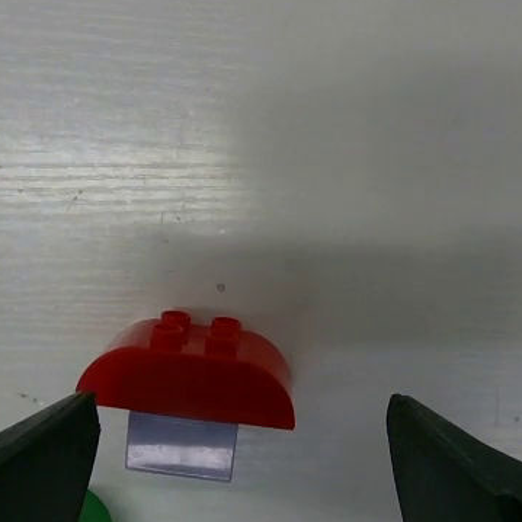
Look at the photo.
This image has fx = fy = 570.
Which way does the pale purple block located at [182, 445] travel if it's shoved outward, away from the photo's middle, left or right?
Left
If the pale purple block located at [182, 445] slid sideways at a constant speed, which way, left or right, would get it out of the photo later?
Right
